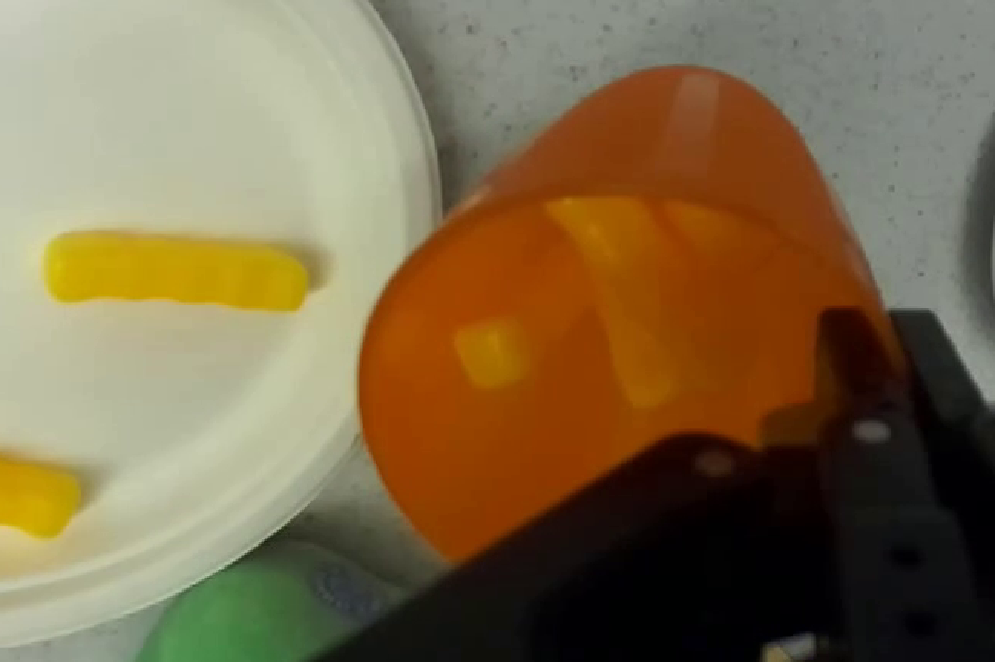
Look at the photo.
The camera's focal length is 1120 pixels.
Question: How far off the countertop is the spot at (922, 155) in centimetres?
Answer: 0.0 cm

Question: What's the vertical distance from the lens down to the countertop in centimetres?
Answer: 25.7 cm

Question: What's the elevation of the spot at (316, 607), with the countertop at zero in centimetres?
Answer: 3.4 cm

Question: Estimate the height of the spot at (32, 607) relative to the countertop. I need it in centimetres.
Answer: 1.8 cm

